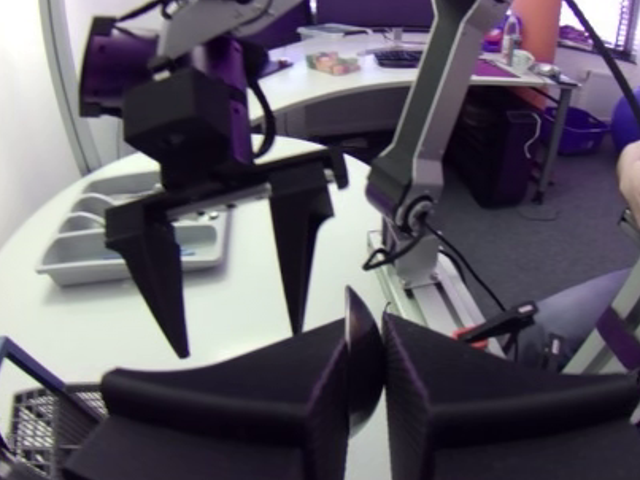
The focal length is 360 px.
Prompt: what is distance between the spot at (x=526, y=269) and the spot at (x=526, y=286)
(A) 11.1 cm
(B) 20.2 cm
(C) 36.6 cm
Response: (A)

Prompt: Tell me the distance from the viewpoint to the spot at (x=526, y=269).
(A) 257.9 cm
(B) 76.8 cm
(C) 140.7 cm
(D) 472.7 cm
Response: (C)

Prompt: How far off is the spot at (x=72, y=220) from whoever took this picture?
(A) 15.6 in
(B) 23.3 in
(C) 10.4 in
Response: (B)

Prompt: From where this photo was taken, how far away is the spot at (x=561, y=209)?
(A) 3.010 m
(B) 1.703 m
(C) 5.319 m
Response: (B)

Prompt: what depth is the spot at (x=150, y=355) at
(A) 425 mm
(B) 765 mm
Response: (A)

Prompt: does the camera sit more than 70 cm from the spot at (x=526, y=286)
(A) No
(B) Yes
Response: (B)

